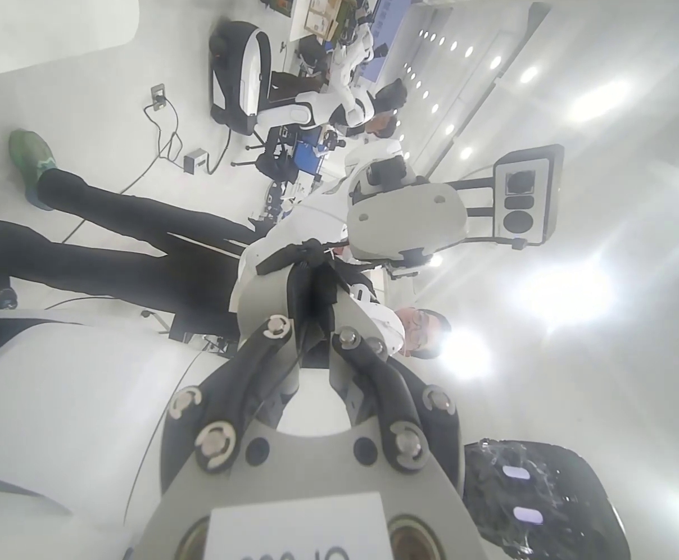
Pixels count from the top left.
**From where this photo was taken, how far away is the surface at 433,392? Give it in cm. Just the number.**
7.9

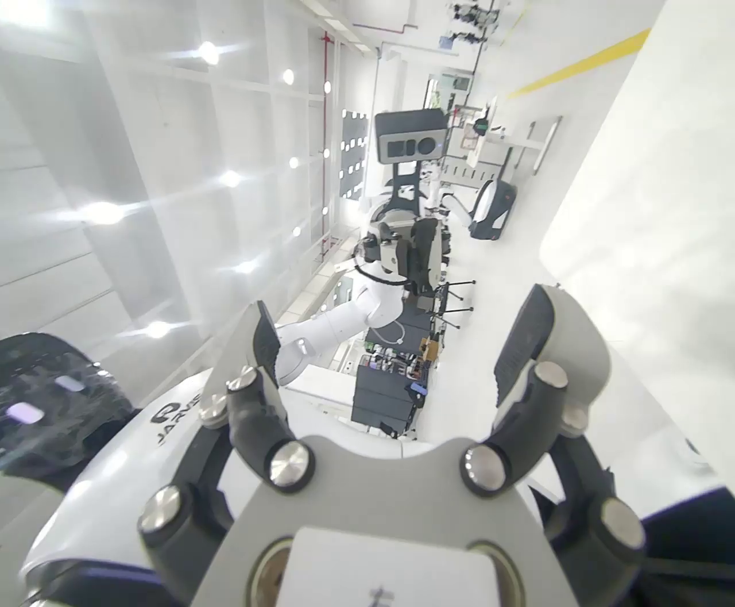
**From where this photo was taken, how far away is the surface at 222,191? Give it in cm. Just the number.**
488.3

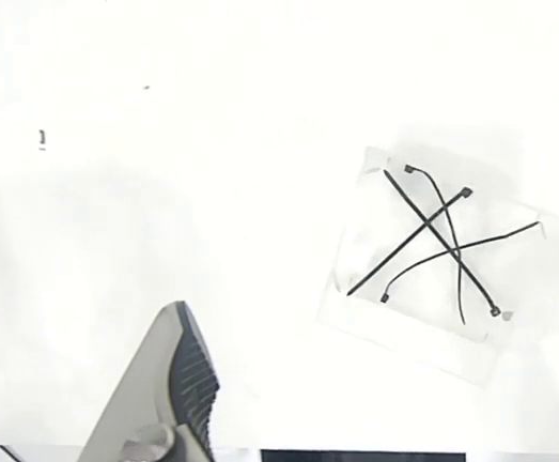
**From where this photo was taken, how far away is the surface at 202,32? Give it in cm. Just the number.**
28.2

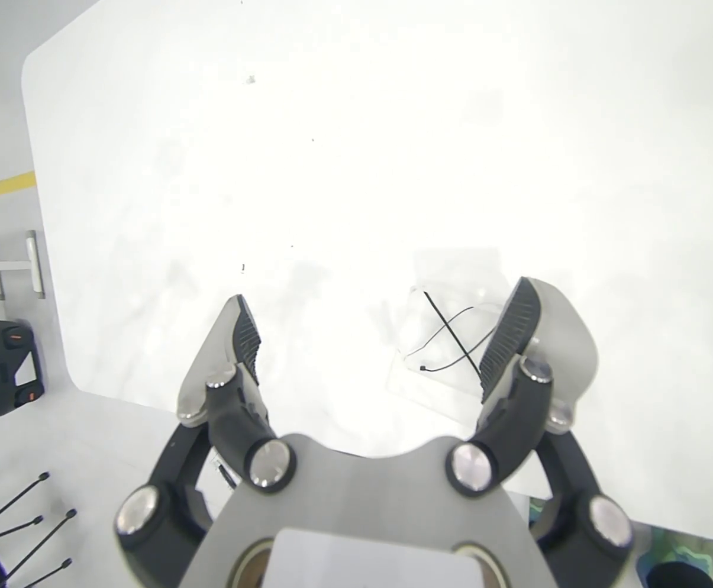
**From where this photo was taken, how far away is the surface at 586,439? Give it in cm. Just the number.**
20.0

